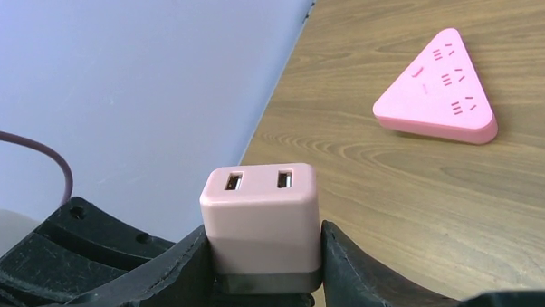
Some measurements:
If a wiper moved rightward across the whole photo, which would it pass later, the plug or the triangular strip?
The triangular strip.
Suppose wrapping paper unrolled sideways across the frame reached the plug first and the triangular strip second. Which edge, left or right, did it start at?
Left.
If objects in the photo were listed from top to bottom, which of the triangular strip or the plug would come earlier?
The triangular strip.
